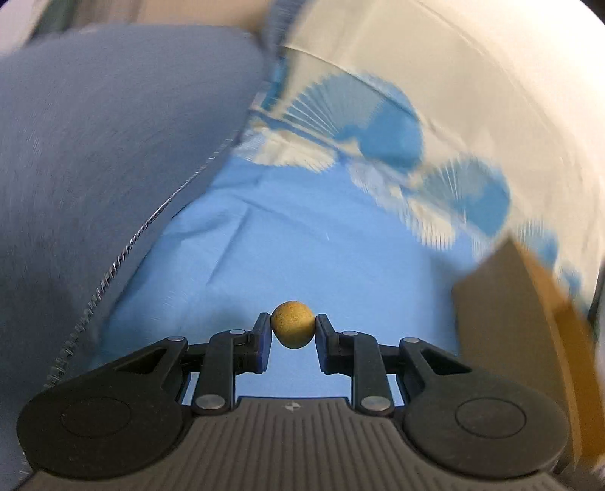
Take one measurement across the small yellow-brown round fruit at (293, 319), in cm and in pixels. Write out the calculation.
Real span ≈ 2.5 cm
Edges: (293, 301), (293, 349)
Span in the image = 349 - 301 = 48 px
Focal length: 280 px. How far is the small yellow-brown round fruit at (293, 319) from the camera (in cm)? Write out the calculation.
Depth = focal length * real span / span in the image = 280 * 2.5 / 48 = 14.6 cm
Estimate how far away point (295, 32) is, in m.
0.388
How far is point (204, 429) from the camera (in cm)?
5.0
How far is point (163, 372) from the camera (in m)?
0.068
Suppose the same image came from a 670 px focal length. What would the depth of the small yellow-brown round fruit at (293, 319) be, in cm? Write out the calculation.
Depth = focal length * real span / span in the image = 670 * 2.5 / 48 = 34.9 cm
